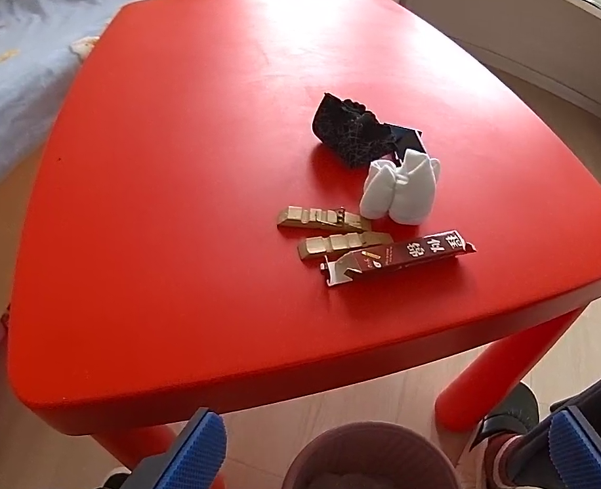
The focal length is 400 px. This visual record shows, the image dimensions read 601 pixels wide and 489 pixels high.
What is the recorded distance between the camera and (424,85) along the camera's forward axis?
42.0cm

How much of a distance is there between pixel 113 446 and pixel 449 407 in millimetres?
536

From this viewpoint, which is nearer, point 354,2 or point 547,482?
point 547,482

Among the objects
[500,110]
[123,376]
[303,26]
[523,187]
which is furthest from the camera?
[303,26]

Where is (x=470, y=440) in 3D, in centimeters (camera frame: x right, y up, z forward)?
(28.2, -33.3, 58.6)

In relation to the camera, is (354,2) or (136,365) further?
(354,2)

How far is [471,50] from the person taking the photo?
1.811 meters

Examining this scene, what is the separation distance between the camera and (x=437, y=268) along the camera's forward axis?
241mm

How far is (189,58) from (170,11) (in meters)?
0.232

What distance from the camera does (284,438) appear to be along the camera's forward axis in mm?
606

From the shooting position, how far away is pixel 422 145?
1.011 feet

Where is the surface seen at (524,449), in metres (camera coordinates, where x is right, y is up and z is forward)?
(0.267, -0.248, 0.391)

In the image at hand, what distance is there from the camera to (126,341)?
0.641 feet

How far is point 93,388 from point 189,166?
0.559 ft

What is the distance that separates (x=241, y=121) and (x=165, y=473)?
0.298 m

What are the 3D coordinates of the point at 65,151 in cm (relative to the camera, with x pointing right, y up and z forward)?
(-20.5, 8.5, 30.1)

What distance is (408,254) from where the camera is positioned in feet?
0.740

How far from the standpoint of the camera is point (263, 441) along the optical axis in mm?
600

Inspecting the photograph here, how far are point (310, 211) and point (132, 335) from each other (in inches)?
5.11

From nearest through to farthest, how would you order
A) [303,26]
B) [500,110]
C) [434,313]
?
[434,313], [500,110], [303,26]

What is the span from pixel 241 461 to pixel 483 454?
388 mm

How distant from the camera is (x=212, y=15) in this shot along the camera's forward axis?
53.7 centimetres
